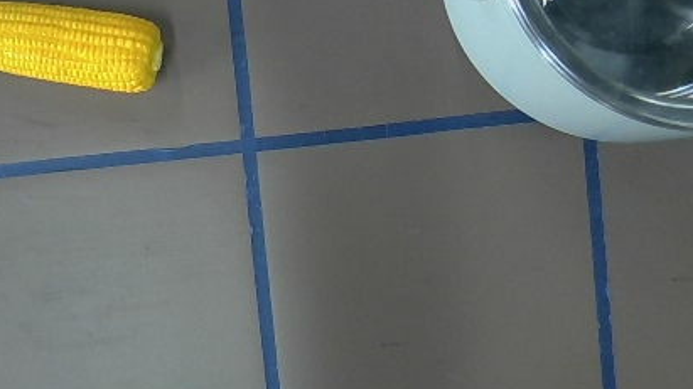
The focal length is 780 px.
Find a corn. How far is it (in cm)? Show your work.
Location: (61, 44)
Edges: (19, 74), (30, 4)
Size in the image = sqrt((30 - 19)^2 + (74 - 4)^2) = 71 px
Real size ≈ 4.6 cm
Depth = focal length * real size / size in the image = 780 * 4.6 / 71 = 50.5 cm
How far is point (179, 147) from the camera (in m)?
0.55
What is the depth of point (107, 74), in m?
0.51
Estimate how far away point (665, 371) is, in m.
0.55
